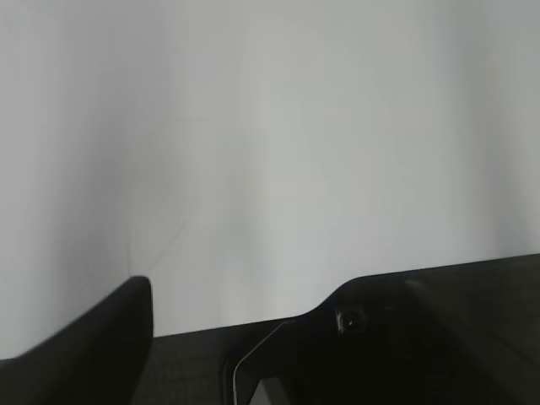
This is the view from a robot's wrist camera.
> Guess how far point (348, 103) is from the lens. Roughly is fine. Write numbers in words.
three hundred eighty-four millimetres
> Is it more than 900 millimetres from the camera to point (320, 78)?
no
> Can you tell how far point (322, 63) is from the camera? Roughly is fine. Write numbers in words.
three hundred eighty-nine millimetres
> Estimate the real-world distance between point (348, 103) and point (414, 197). Roughly is fine. Write numbers in words.
one hundred five millimetres
> Give an estimate of the distance between point (172, 33) and point (322, 63). Roughly is fine. Write numbers in words.
one hundred forty millimetres
> What distance separates point (308, 28) from the camera? Roughly is fine. Write numbers in words.
three hundred ninety-four millimetres
